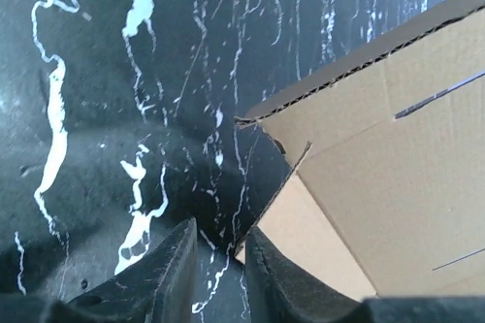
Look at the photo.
### tcp to the cardboard at (445, 141) along the approach axis, how far
A: 3 inches B: 2 inches
B: 2 inches

### Operator question: is the cardboard at (445, 141) to the gripper's left in this view?
A: Yes B: No
B: No

